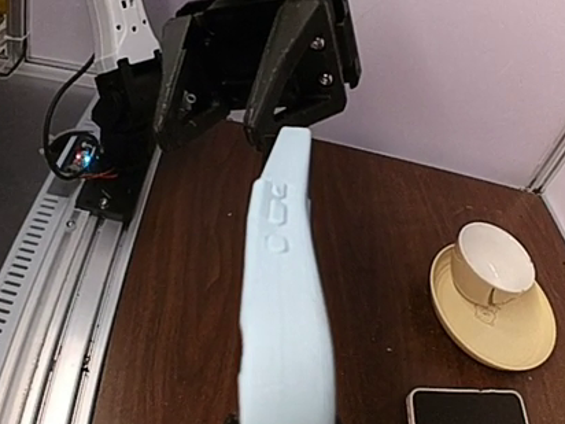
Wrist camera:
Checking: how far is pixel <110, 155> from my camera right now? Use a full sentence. Pixel <110, 155> sits 0.530 metres from the camera.
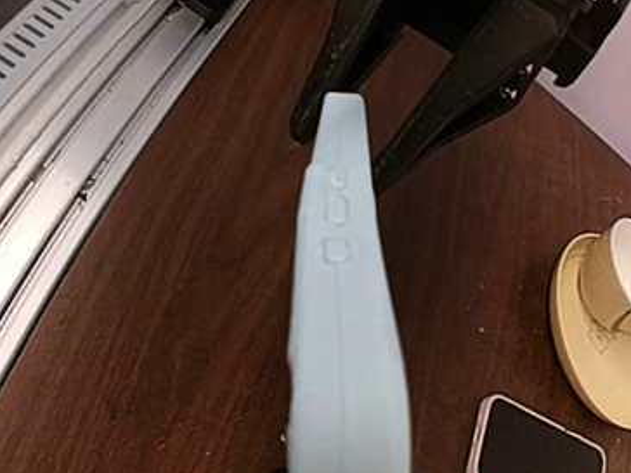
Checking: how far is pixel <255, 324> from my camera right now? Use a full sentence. Pixel <255, 324> sits 0.358 metres from the camera.
